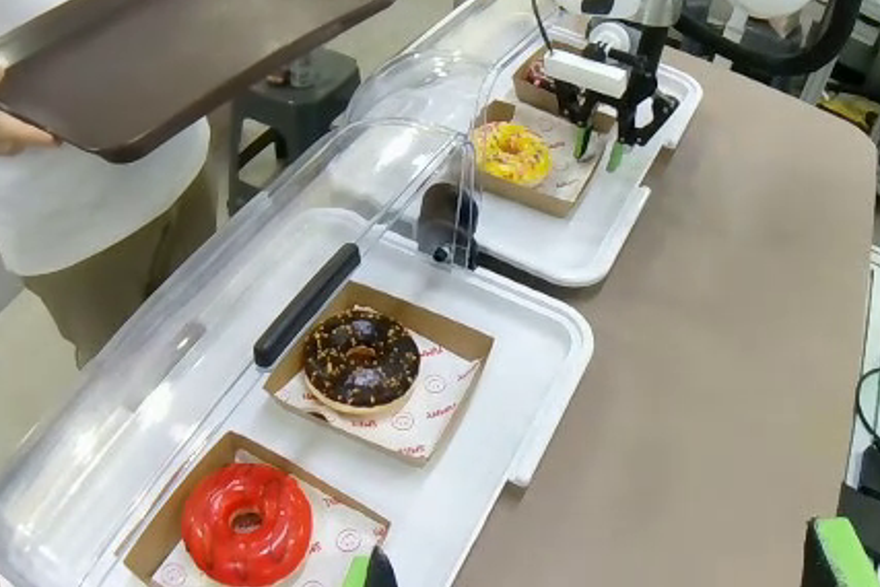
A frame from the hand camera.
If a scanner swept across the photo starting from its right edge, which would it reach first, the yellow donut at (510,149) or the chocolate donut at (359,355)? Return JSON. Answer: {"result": "the yellow donut"}
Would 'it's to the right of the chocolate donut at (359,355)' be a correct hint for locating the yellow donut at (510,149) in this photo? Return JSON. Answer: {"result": "yes"}
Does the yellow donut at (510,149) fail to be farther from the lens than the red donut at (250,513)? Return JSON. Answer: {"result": "no"}
